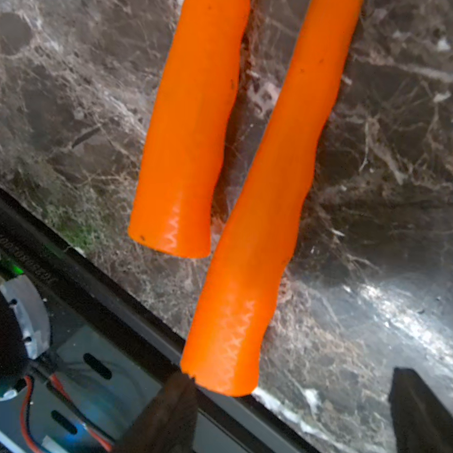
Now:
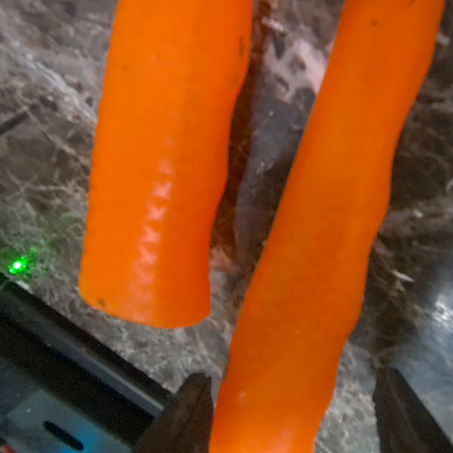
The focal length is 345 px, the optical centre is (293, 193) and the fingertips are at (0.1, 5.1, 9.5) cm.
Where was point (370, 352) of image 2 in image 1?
[320, 293]
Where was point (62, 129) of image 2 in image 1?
[121, 138]
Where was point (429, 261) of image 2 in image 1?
[353, 220]
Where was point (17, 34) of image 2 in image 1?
[100, 80]
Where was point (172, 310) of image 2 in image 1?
[187, 244]
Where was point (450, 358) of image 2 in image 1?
[373, 293]
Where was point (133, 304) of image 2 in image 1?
[162, 237]
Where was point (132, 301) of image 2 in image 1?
[162, 235]
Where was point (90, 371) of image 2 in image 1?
[120, 317]
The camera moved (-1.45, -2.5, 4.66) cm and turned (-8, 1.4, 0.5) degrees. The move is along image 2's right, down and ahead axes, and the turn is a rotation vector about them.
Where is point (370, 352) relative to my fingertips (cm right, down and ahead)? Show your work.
Match in image 1: (320, 293)
Lens distortion: small
Without the rotation = (320, 293) rotated by (8, -1.4, -0.5) degrees = (311, 242)
Parallax in y = 242 − 352 = -110 px
Pixels from centre = 242 − 193 = 49 px
Depth = (focal length × move down − pixels from centre × move ahead) / parallax = (345 × (-2.5) − 49 × 4.66) / (-110) = (-862.5 − 228.34) / (-110) = -1090.84 / (-110) = 9.9 cm
Right of the camera ≈ 2.2 cm
Down from the camera ≈ 4.3 cm
From the fingertips = (right, down, depth) − fingertips = (2.2, 4.3, 9.9) − (0.1, 5.1, 9.5) = (2.1, -0.8, 0.4) cm
Between the fingers? maybe
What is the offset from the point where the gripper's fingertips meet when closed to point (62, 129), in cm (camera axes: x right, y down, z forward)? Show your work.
Match in image 1: (121, 138)
Lens distortion: small
Without the rotation = (121, 138) rotated by (8, -1.4, -0.5) degrees = (104, 88)
Parallax in x = 104 − 62 = 42 px
Pixels from centre = 104 − 293 = -189 px
Depth = (focal length × move right − pixels from centre × move ahead) / parallax = (345 × (-1.45) − (-189) × 4.66) / 42 = (-500.25 − (-880.74)) / 42 = 380.49 / 42 = 9.1 cm
Right of the camera = (x − centre x) × depth / focal length = (62 − 293) × 9.1 / 345 = -6.1 cm
Down from the camera = (y − centre y) × depth / focal length = (129 − 193) × 9.1 / 345 = -1.7 cm
From the fingertips = (right, down, depth) − fingertips = (-6.1, -1.7, 9.1) − (0.1, 5.1, 9.5) = (-6.2, -6.8, -0.4) cm
Between the fingers? no
